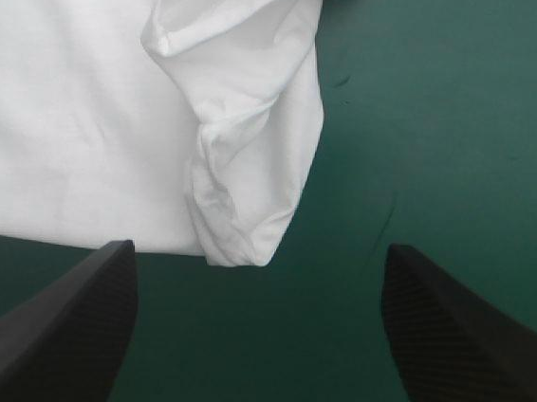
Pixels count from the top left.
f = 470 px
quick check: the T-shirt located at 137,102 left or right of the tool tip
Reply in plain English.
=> To line up with the T-shirt located at 137,102, the gripper must shift left.
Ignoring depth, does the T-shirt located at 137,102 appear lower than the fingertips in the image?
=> No.
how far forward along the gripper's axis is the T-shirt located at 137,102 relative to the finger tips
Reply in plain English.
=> Projected onto the approach axis, the distance from the fingertips to the T-shirt located at 137,102 comes to 11.6 centimetres.
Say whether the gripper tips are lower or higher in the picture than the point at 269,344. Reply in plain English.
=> The gripper tips are higher in the picture.
